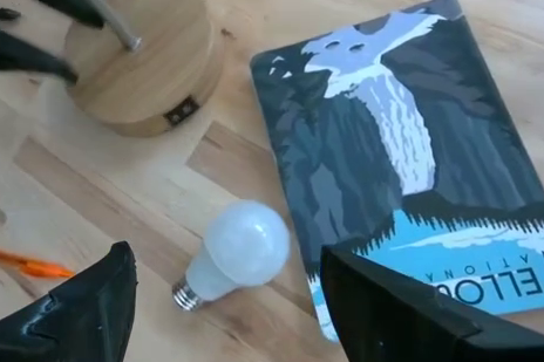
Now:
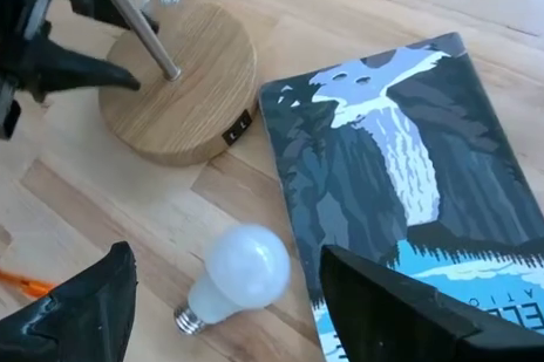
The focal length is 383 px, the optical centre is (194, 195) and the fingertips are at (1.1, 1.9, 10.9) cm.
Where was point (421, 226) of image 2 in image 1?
[416, 195]
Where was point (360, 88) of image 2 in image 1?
[353, 56]
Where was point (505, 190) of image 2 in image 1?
[502, 155]
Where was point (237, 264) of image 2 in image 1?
[236, 243]
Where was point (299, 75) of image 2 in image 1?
[291, 45]
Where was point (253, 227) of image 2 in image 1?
[252, 205]
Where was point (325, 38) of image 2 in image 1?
[320, 4]
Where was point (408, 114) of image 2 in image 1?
[403, 81]
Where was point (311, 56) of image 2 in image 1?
[305, 24]
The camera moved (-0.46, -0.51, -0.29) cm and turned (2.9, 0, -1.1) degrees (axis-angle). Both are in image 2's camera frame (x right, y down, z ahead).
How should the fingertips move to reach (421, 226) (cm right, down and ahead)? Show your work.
Same point in image 1: (416, 195)
Lens distortion: small
With the camera's turn undone = (416, 195) rotated by (-2.9, 0, 1.1) degrees = (416, 219)
Shift in y = 219 - 226 = -7 px, too small to triangulate
Estimated depth ~ 25.2 cm
Right of the camera ~ 15.1 cm
Down from the camera ~ 2.1 cm
Offset = (right, down, depth) - fingertips = (15.1, 2.1, 25.2) - (1.1, 1.9, 10.9) = (14.0, 0.2, 14.3) cm
Between the fingers? no
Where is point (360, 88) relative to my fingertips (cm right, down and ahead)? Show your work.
Same point in image 1: (353, 56)
Lens distortion: small
With the camera's turn undone = (353, 56) rotated by (-2.9, 0, 1.1) degrees = (353, 81)
Shift in x = 353 - 360 = -7 px, too small to triangulate
Estimated depth ~ 27.1 cm
Right of the camera = (x - centre x) * depth / focal length = (360 - 194) * 27.1 / 383 = 11.7 cm
Down from the camera = (y - centre y) * depth / focal length = (88 - 195) * 27.1 / 383 = -7.6 cm
Offset = (right, down, depth) - fingertips = (11.7, -7.6, 27.1) - (1.1, 1.9, 10.9) = (10.6, -9.5, 16.2) cm
Between the fingers? no
